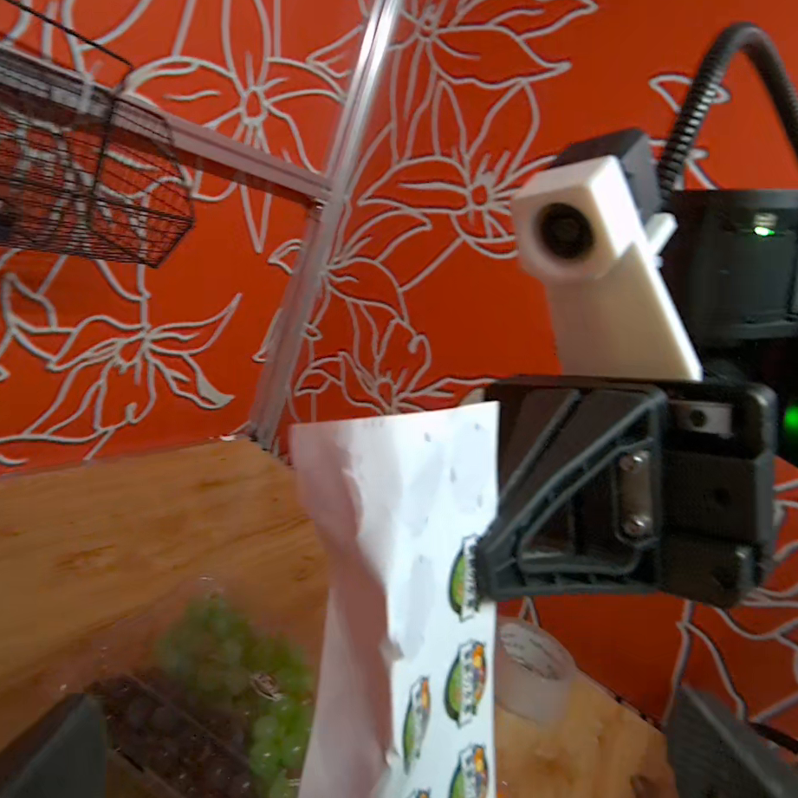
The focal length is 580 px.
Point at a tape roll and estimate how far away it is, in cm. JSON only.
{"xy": [535, 662], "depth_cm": 59.6}
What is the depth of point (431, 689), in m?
0.149
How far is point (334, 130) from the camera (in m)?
0.893
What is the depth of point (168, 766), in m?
0.350
